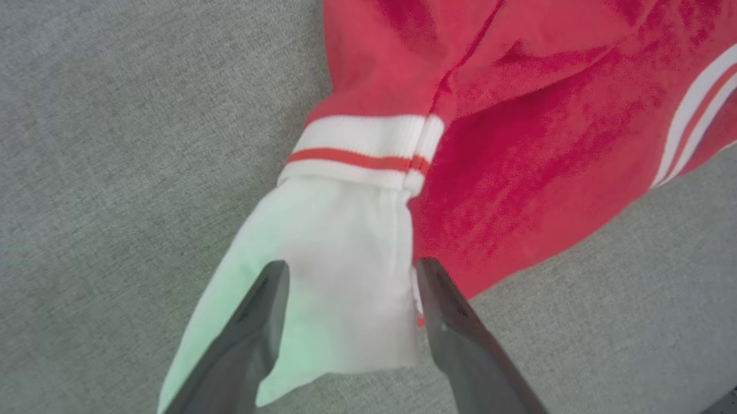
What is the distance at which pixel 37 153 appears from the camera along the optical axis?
0.479 feet

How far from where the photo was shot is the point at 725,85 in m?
0.168

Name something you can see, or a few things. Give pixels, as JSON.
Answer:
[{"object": "white sleeve", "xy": [331, 278]}]

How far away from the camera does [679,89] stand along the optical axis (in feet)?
0.536

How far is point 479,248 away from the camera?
0.488 ft

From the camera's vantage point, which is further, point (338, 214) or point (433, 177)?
point (433, 177)

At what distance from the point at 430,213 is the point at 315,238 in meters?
0.053

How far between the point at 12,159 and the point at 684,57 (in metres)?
0.311

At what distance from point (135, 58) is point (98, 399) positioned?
0.495 feet

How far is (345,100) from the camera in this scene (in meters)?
0.127

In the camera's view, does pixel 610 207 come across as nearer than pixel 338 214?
No

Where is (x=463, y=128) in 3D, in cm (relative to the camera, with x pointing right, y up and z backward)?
(4.1, 3.4, -15.4)

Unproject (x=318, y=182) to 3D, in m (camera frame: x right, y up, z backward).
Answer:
(-0.018, 0.008, -0.122)

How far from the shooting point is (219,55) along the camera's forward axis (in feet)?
0.501

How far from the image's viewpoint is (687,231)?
0.173 meters

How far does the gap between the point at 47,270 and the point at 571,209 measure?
22.8 cm

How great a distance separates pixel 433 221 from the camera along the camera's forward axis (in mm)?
149

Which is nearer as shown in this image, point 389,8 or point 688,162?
point 389,8
